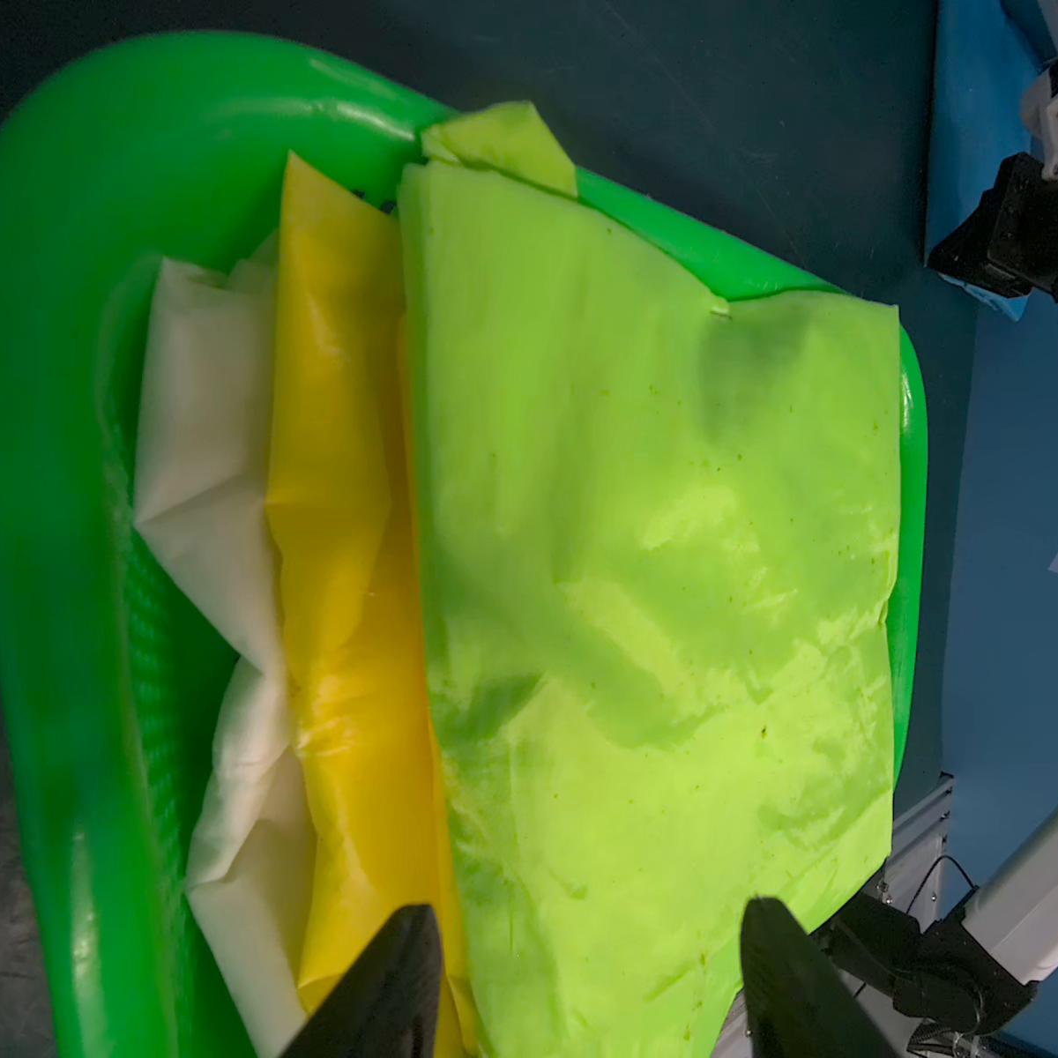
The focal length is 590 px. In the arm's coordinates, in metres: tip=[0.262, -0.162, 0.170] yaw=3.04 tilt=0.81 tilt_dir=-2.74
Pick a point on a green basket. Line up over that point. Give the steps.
Green basket: at (34, 385)
Spot straight below the gripper: (431, 761)
Gap right in the image ≈ -0.061 m
Gap up in the image ≈ 0.075 m
Image right, in the arm's axes = (cos(yaw), sin(yaw)) = (cos(3.04), sin(3.04)) = (-0.995, 0.101)
Image up, in the arm's axes = (-sin(yaw), cos(yaw)) = (-0.101, -0.995)
Move = gap right * image right + gap up * image up = -0.061 * (-0.995, 0.101) + 0.075 * (-0.101, -0.995) = (0.053, -0.081) m
Goal = tip + move = (0.262, -0.162) + (0.053, -0.081) = (0.315, -0.243) m
Length of the move = sqrt(0.053^2 + (-0.081)^2) = 0.097 m
Lined up already (within 0.02 m)? 0.097 >= 0.02, so no
